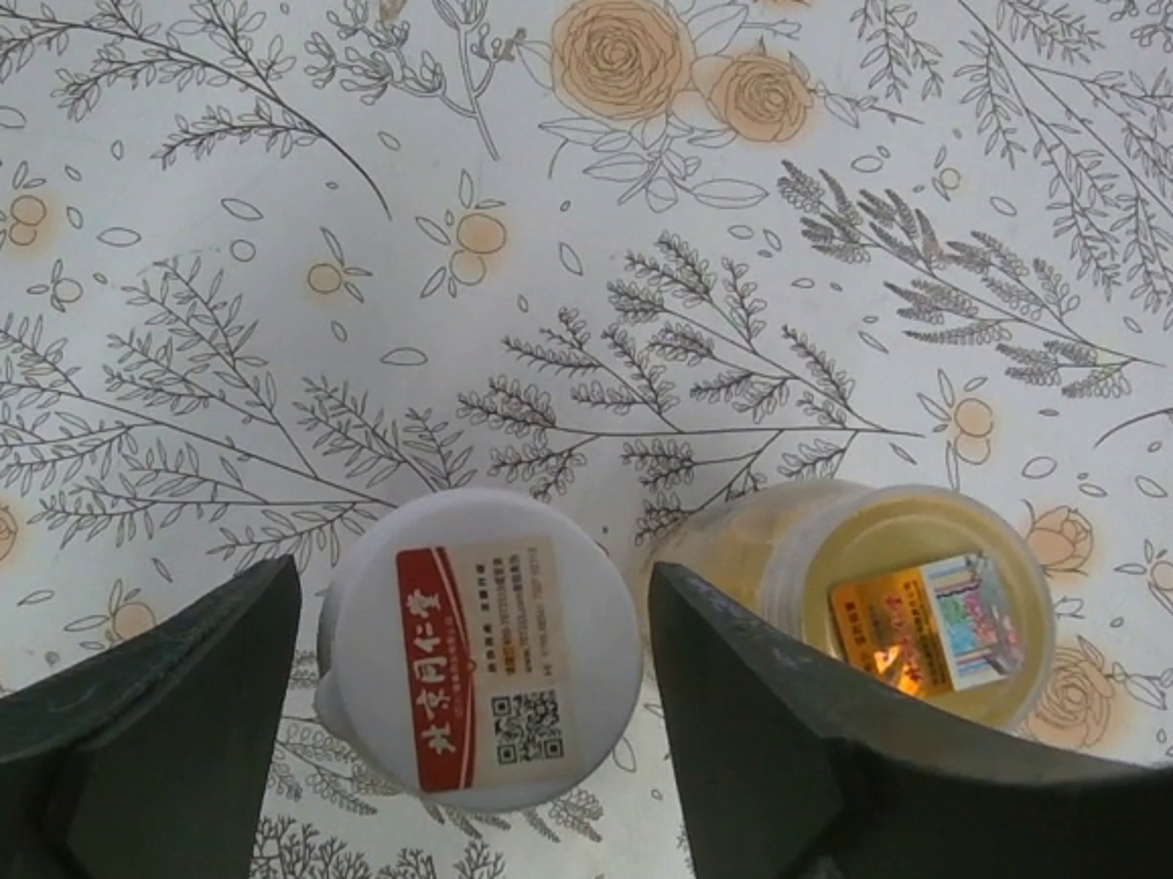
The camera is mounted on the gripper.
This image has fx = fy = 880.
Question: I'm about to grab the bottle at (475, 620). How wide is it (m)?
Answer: I'd put it at 0.043 metres.

